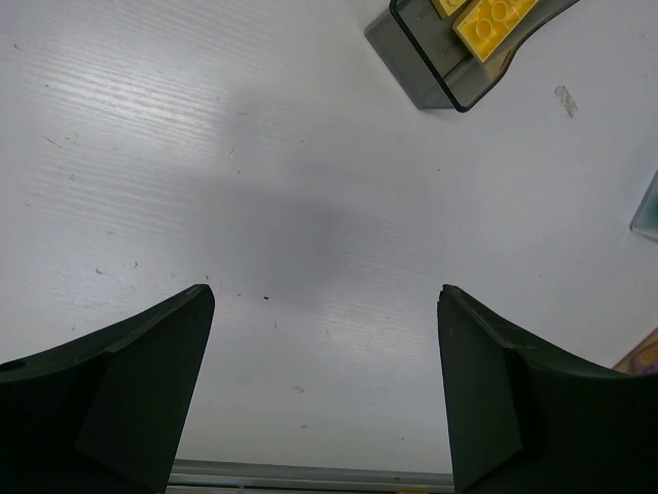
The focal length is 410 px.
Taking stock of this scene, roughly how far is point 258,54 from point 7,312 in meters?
0.254

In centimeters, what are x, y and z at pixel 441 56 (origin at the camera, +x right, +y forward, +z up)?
(8.5, 30.1, 14.6)

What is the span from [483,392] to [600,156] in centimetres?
36.2

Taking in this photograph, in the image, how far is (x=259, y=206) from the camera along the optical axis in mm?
304

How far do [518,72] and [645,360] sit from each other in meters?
0.345

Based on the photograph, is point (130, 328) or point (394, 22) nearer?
point (130, 328)

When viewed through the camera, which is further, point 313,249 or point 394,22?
point 313,249

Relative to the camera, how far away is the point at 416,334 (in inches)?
14.53

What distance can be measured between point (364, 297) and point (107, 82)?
9.64 inches

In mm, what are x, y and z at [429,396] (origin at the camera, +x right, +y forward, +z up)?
(98, 393, -143)

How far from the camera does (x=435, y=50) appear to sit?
299mm

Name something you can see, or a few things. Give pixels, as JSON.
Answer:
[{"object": "smoky grey container", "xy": [432, 62]}]

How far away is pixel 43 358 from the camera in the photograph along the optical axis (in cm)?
8.7

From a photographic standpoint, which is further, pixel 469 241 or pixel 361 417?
pixel 361 417

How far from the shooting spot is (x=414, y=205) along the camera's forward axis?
13.06 inches

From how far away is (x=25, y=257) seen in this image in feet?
0.910

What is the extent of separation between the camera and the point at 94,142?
10.51 inches

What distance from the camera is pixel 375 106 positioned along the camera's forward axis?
0.302 m
